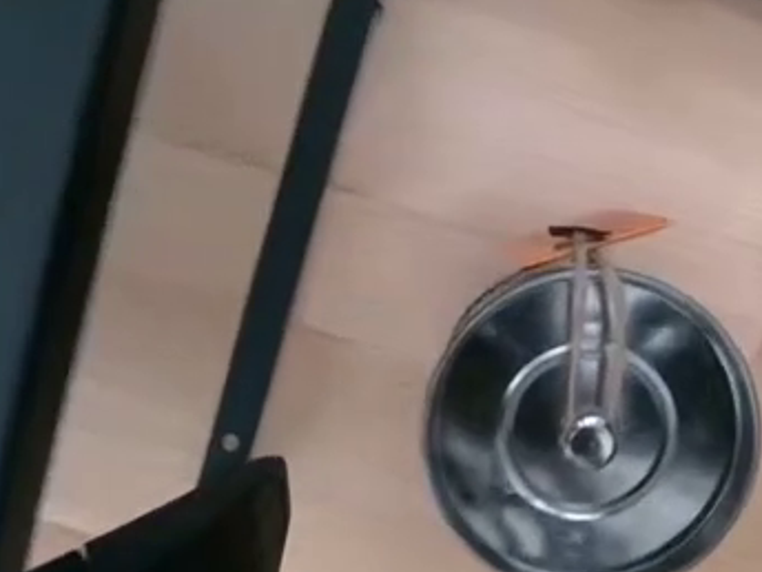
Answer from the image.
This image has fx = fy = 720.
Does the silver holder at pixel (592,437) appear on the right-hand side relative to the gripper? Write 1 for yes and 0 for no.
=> 1
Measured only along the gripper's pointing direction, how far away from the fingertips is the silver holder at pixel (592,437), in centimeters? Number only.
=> 5.1
